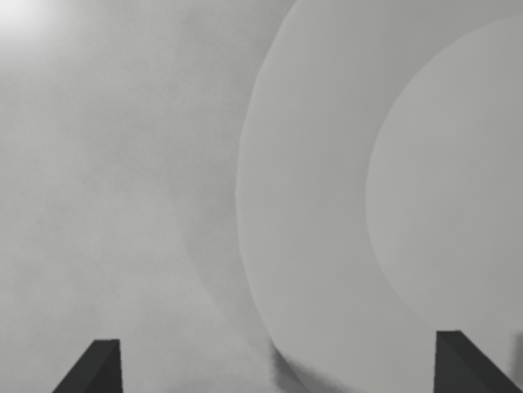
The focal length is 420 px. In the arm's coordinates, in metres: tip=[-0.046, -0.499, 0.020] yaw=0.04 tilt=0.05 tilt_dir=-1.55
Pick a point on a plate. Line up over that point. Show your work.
Plate: pixel (463, 173)
Where the gripper would land: (275, 298)
Gap right in the picture ≈ 0.078 m
Gap up in the picture ≈ 0.046 m
Picture right, in the arm's axes = (cos(yaw), sin(yaw)) = (cos(0.04), sin(0.04)) = (0.999, 0.040)
Picture up, in the arm's axes = (-sin(yaw), cos(yaw)) = (-0.040, 0.999)
Move = gap right * picture right + gap up * picture up = 0.078 * (0.999, 0.040) + 0.046 * (-0.040, 0.999) = (0.076, 0.049) m
Target = tip + move = (-0.046, -0.499) + (0.076, 0.049) = (0.030, -0.450) m
Distance to move = sqrt(0.076^2 + 0.049^2) = 0.090 m
Lined up before moving (within 0.02 m)? 0.090 >= 0.02, so no
